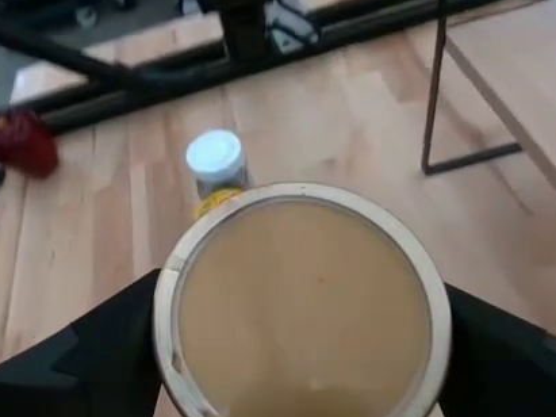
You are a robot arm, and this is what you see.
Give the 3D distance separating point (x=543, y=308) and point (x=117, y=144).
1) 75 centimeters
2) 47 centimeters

2

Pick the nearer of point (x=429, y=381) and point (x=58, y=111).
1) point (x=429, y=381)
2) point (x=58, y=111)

1

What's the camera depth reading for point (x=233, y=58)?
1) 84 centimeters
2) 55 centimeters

2

